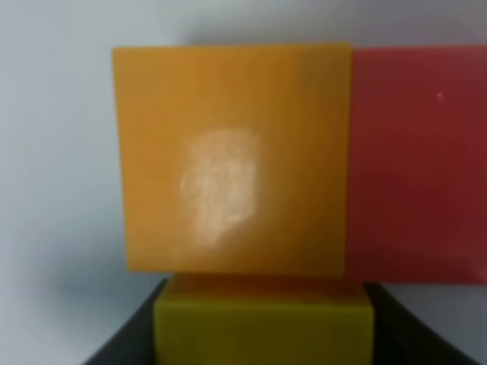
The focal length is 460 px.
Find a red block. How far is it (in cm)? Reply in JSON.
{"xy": [418, 197], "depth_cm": 9.7}
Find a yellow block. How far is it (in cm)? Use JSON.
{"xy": [233, 132], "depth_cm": 9.6}
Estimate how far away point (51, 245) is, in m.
0.131
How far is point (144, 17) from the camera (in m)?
0.120
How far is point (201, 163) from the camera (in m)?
0.098
